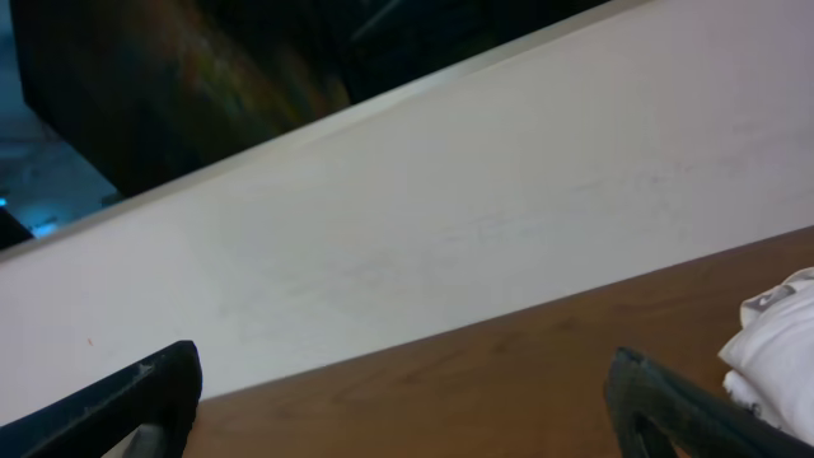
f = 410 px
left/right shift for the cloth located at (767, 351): Right by 22.5 centimeters.
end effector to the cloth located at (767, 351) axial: 12.9 centimeters.
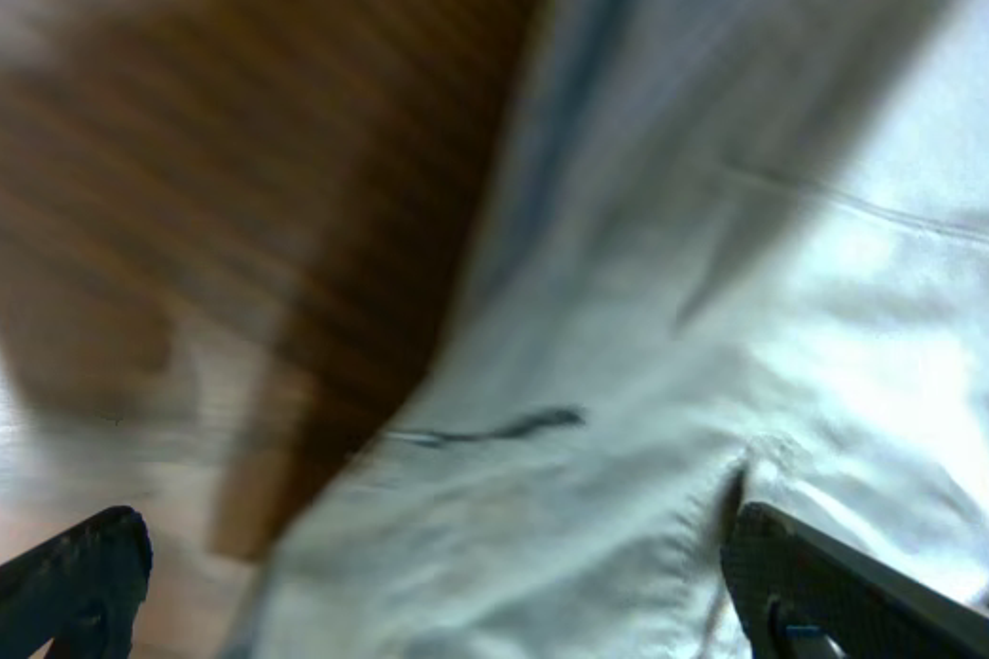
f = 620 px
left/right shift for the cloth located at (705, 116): Right by 5.3 centimeters.
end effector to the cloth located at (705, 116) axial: 5.6 centimeters.
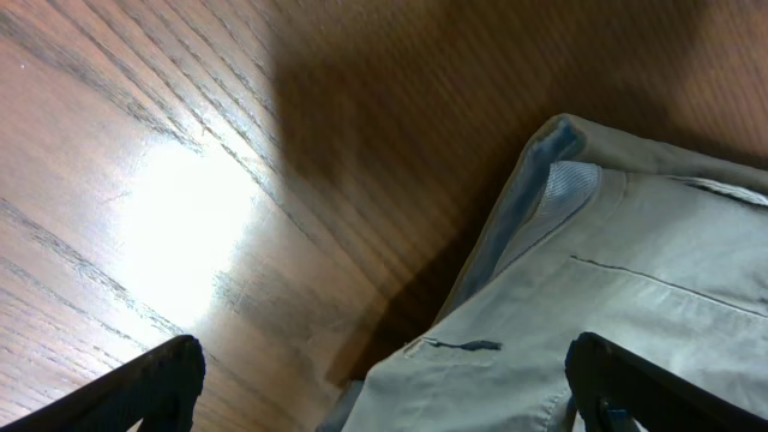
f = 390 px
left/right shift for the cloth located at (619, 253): Right by 10.3 centimeters.
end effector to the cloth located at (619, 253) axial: 7.5 centimeters.
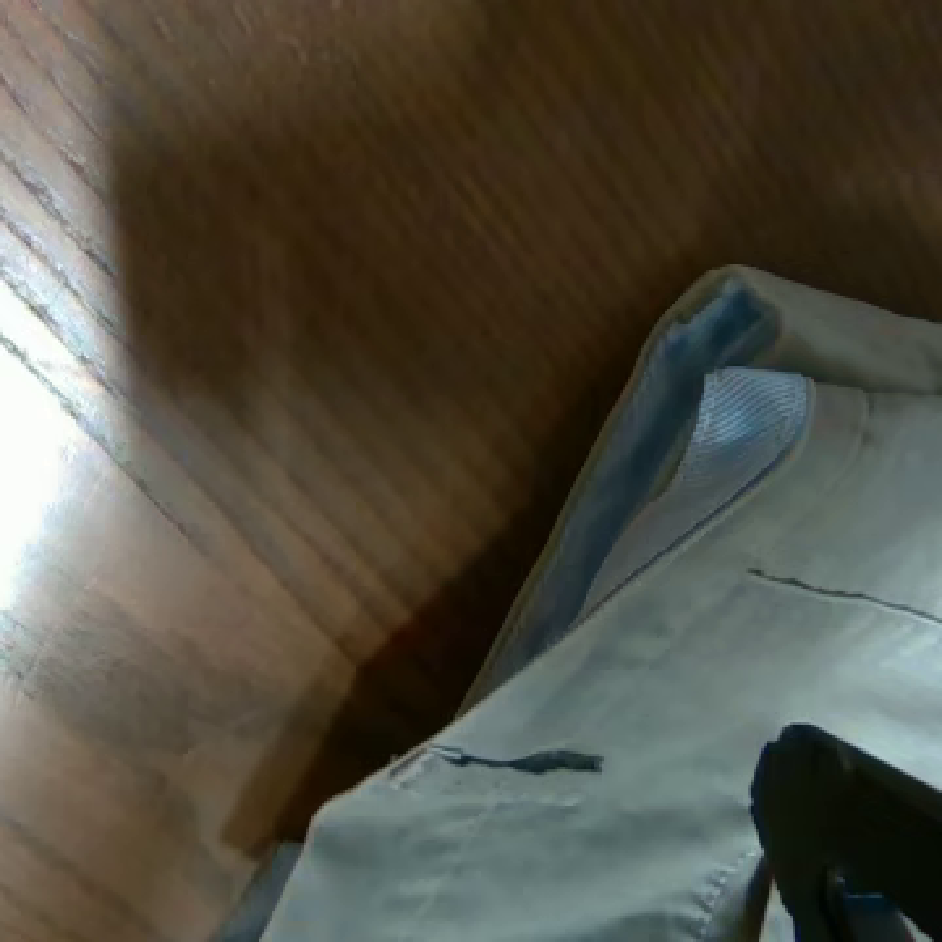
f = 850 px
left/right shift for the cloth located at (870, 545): Right by 11.2 centimeters.
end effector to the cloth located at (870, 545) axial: 8.9 centimeters.
